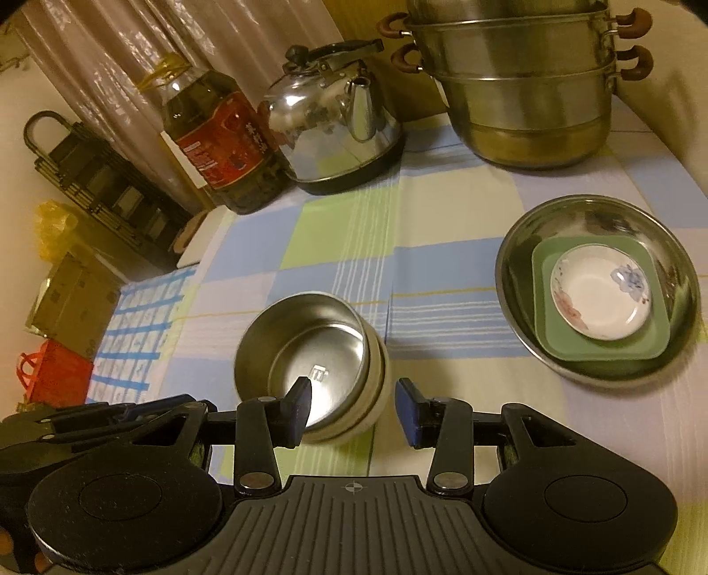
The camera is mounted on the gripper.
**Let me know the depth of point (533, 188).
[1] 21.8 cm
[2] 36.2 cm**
2

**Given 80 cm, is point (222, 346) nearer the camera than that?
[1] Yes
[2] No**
1

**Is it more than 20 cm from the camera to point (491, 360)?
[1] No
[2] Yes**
2

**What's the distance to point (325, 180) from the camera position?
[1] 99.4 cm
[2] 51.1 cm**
2

